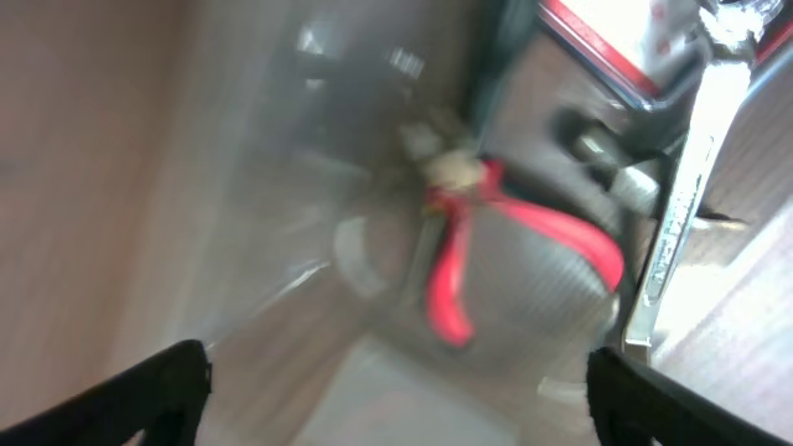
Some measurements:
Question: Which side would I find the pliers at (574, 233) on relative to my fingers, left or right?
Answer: Right

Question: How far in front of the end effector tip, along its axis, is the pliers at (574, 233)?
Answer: Approximately 2.6 inches

